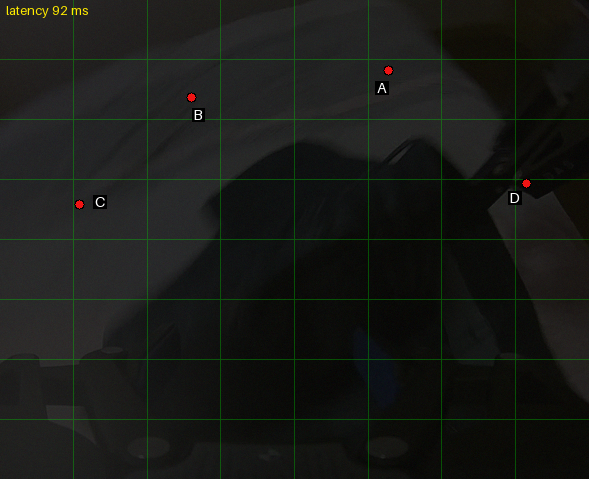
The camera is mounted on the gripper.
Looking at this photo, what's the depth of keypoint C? 23.3 inches
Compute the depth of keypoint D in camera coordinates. 9.6 inches
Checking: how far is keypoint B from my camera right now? 27.6 inches
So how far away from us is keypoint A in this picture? 23.2 inches
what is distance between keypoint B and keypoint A 14.0 inches
